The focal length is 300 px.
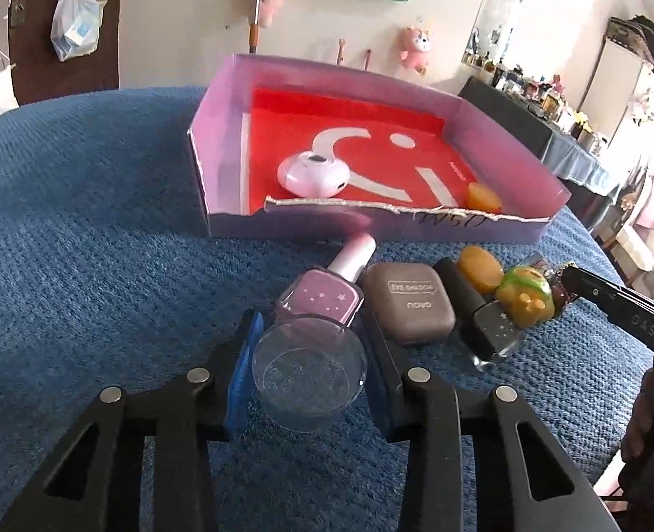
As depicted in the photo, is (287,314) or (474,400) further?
(287,314)

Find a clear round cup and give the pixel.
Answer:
(309,371)

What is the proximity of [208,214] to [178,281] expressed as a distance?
3.9 cm

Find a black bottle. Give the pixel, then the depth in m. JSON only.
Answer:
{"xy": [479, 315], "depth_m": 0.153}

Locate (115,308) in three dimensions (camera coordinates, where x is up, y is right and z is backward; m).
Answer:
(-0.023, -0.104, -0.121)

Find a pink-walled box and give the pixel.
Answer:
(222, 160)

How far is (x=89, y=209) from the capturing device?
0.154m

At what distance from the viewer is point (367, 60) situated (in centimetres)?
117.0

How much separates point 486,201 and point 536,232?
0.194ft

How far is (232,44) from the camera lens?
998 mm

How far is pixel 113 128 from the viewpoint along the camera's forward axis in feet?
0.742

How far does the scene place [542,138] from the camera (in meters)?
0.935

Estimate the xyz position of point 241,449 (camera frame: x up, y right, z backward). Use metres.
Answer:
(-0.074, -0.032, -0.100)

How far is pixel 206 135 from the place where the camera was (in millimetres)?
152

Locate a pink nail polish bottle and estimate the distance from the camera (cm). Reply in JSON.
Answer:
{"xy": [321, 301], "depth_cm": 13.5}

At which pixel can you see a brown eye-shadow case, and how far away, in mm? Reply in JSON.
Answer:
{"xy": [408, 308], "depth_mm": 146}

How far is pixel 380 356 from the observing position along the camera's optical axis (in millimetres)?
90

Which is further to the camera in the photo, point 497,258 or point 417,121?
point 417,121

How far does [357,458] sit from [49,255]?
201 millimetres

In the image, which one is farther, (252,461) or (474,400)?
(252,461)

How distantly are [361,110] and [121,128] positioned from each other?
0.899ft

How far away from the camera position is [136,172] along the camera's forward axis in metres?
0.189

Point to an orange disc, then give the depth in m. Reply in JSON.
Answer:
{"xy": [483, 196], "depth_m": 0.249}
